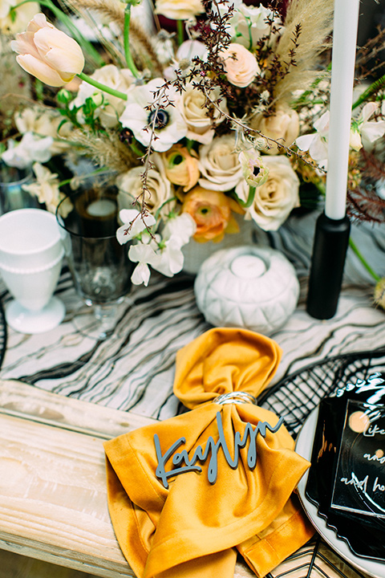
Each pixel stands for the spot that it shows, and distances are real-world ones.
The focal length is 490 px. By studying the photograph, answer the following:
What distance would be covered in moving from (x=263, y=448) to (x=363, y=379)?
0.17 metres

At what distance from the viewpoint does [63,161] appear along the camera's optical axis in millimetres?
800

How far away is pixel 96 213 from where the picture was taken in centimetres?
68

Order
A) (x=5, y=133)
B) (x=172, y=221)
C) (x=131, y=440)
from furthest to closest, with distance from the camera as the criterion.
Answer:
1. (x=5, y=133)
2. (x=172, y=221)
3. (x=131, y=440)

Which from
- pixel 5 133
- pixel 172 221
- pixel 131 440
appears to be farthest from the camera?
pixel 5 133

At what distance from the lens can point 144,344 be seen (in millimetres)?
688

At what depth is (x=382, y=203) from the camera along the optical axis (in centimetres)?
65

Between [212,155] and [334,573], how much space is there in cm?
47

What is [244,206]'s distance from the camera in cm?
63

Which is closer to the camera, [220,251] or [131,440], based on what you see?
[131,440]

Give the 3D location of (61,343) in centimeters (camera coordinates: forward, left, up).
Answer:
(69, 18, -8)

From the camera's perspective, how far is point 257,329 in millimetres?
652

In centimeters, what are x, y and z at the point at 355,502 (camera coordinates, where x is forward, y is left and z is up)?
(45, -15, -19)

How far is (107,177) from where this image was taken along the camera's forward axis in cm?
70

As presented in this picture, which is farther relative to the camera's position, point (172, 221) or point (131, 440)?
point (172, 221)

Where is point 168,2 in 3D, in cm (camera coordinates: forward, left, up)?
(60, 3, 35)

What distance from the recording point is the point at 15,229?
67 centimetres

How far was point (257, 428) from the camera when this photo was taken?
0.49 meters

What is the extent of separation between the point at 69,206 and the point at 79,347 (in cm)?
19

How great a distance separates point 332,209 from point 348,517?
34 cm

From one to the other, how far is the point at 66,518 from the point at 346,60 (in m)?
0.53

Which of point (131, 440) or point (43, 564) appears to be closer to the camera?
point (131, 440)

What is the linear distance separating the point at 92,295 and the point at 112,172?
0.18m
